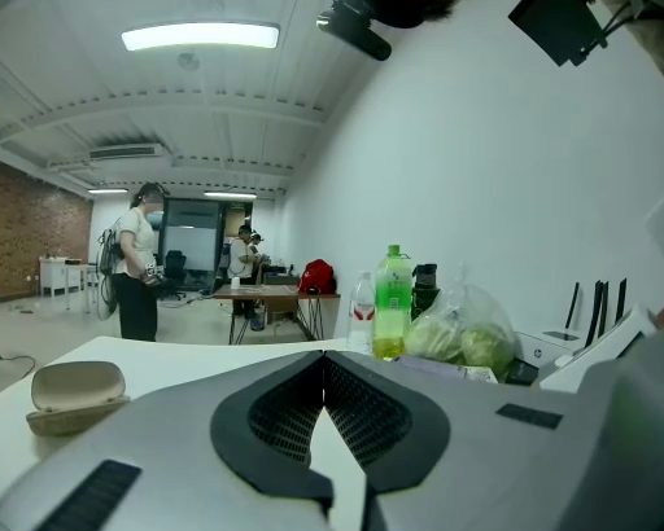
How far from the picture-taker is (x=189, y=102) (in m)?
1.502

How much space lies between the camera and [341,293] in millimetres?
1648

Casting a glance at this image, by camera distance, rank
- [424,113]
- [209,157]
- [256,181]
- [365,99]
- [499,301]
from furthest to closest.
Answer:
1. [256,181]
2. [209,157]
3. [365,99]
4. [424,113]
5. [499,301]

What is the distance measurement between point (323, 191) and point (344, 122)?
77.1 cm

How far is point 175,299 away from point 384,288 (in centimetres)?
478.6

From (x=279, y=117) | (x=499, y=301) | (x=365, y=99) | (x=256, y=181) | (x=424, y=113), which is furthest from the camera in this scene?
(x=256, y=181)

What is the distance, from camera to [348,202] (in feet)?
5.239

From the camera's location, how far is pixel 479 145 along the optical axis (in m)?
0.578

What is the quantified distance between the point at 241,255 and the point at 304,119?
2.054 meters

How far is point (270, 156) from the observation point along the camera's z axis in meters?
3.248

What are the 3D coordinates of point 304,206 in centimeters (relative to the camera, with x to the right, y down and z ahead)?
(-41.9, -89.5, 288.2)

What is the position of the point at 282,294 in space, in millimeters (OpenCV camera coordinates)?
(-401, 238, 1550)

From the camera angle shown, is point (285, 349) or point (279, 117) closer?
point (285, 349)

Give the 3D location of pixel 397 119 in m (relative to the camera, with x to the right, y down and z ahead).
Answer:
(0.405, -0.877, 0.996)

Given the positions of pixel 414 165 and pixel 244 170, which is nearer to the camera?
pixel 414 165

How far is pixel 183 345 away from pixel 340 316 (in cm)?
130.6

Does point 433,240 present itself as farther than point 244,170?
No

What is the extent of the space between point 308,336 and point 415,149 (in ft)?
7.699

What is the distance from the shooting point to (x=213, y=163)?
10.422 feet

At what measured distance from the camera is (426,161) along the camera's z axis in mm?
837

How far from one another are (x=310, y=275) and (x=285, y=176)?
291.1 centimetres

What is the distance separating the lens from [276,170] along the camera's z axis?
3670 mm

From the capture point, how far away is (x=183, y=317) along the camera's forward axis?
265.9 cm
